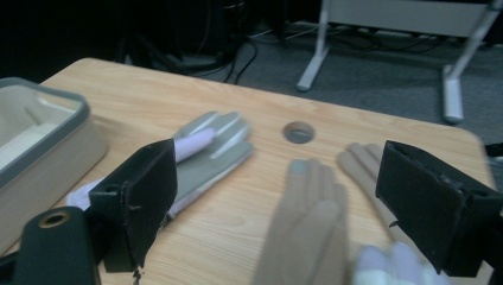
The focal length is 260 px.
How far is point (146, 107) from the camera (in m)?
0.462
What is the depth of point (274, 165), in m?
0.358
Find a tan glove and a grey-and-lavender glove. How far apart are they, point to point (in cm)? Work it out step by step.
Tan glove: pixel (309, 226), depth ≈ 27.5 cm
Grey-and-lavender glove: pixel (208, 147), depth ≈ 35.7 cm
Offset across the image ≈ 14.6 cm
Depth offset = 35.7 − 27.5 = 8.2 cm
Distance = √(offset across the image² + depth offset²) = √(14.6² + 8.2²) = 16.7 cm
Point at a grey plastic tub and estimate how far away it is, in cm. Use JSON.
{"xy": [58, 107], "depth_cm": 37.4}
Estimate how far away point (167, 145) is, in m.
0.086
